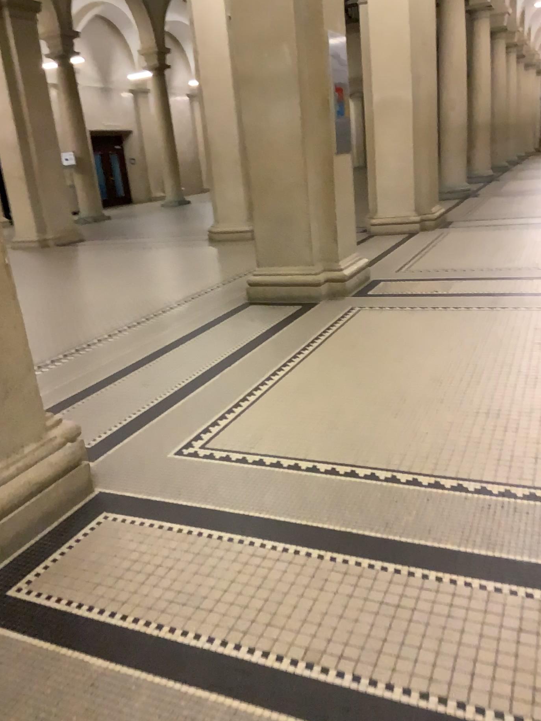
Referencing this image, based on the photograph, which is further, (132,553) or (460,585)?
(132,553)

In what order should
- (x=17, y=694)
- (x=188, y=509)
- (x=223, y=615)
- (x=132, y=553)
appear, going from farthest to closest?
(x=188, y=509)
(x=132, y=553)
(x=223, y=615)
(x=17, y=694)

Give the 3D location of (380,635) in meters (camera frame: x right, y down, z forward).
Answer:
(0.28, 0.70, 1.61)

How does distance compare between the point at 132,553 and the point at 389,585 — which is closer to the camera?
the point at 389,585

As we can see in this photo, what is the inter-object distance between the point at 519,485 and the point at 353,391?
1181 millimetres

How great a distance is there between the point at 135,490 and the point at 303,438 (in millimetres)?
773

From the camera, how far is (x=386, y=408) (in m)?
3.01

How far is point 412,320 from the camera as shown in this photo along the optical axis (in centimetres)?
442

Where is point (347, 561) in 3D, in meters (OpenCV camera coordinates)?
(0.23, 0.61, 1.91)

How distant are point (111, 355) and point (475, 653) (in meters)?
3.29

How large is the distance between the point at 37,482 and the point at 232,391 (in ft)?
4.58

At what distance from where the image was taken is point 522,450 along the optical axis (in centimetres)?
246

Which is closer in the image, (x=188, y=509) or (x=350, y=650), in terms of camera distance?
(x=350, y=650)

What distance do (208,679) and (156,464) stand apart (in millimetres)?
1253

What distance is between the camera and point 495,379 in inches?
126

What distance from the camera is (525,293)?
4761mm

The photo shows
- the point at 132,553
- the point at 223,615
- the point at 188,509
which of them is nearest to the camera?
the point at 223,615

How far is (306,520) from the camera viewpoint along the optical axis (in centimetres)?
216

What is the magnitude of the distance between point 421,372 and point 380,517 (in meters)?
1.42

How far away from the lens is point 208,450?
2.78m

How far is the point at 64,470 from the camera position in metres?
2.37

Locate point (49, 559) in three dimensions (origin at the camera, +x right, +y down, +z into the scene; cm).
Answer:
(-73, 66, 209)

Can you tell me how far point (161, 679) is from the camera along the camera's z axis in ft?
5.08
